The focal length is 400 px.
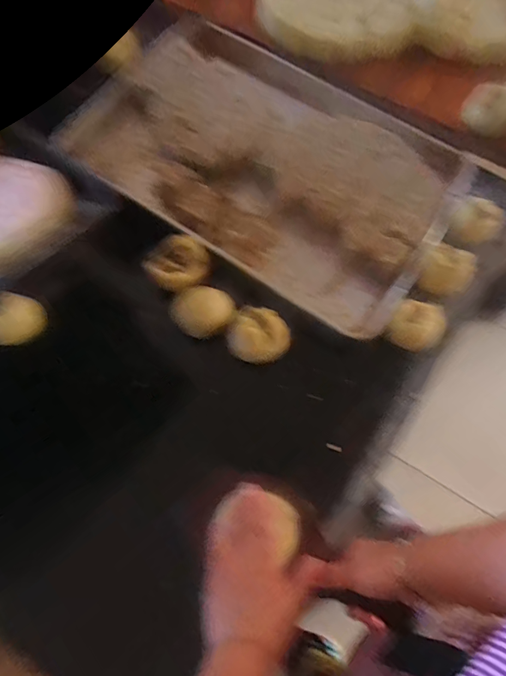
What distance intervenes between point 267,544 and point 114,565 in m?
0.406

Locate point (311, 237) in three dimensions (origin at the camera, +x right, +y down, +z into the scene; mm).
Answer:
(96, -165, 665)

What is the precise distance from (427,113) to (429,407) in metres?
1.214

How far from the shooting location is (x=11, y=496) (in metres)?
0.686

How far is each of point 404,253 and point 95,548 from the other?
28.67 inches

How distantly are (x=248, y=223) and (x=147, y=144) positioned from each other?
23.0 cm

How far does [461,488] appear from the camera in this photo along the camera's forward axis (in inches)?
66.02

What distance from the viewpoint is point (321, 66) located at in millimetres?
772

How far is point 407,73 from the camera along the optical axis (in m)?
0.715

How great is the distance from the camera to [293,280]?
0.655 metres

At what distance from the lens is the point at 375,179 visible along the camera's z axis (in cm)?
63.6

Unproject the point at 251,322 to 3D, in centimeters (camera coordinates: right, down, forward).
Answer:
(-0.2, -2.2, 56.6)

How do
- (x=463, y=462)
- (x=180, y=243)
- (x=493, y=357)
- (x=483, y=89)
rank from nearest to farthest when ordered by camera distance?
(x=180, y=243), (x=483, y=89), (x=493, y=357), (x=463, y=462)

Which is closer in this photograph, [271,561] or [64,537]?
[271,561]

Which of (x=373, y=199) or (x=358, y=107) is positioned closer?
(x=373, y=199)

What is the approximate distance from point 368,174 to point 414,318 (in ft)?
0.785

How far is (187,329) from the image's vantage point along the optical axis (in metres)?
0.604

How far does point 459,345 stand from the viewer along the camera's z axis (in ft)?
4.974

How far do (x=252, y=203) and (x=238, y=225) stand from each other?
0.156ft

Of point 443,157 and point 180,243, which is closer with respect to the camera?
point 180,243

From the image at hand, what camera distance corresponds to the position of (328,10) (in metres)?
0.770

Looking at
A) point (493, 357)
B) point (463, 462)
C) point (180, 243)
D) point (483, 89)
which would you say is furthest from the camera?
point (463, 462)

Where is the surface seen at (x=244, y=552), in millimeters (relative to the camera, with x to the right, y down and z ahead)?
(-10, 243, 459)
